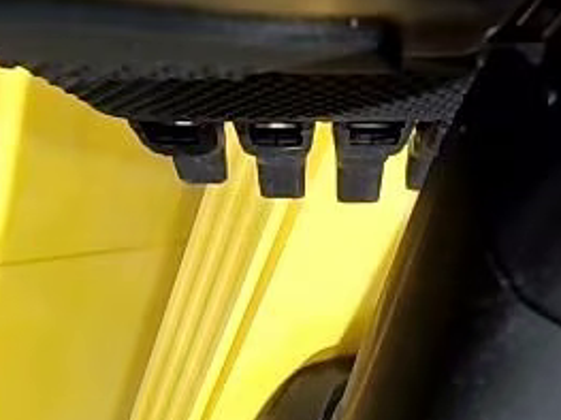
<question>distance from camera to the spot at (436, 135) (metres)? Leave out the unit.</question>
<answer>0.139</answer>
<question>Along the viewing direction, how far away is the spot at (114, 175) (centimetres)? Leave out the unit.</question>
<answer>74.3</answer>
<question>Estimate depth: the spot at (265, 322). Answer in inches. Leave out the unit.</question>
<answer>13.8</answer>
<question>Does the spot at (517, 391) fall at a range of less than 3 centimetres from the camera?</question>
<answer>no</answer>
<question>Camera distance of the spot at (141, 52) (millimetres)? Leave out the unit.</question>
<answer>68</answer>
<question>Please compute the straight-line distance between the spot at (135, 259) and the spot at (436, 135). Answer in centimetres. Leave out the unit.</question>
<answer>73.5</answer>
